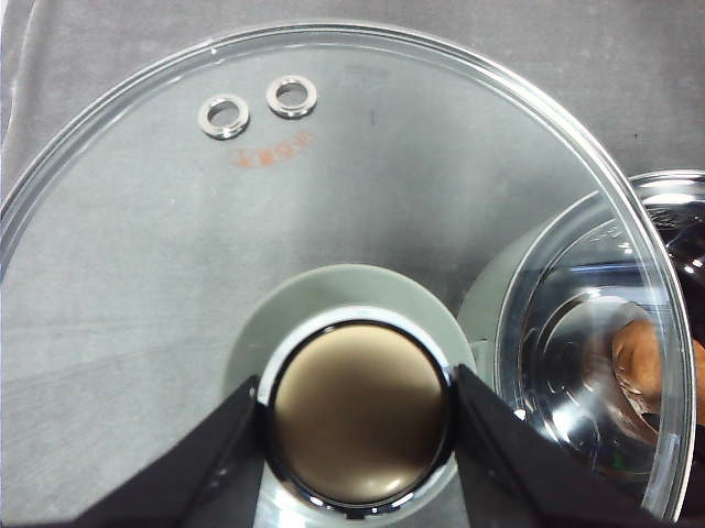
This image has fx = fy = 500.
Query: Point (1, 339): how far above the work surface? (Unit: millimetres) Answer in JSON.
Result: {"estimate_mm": 0}
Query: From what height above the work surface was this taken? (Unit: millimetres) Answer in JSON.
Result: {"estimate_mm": 410}
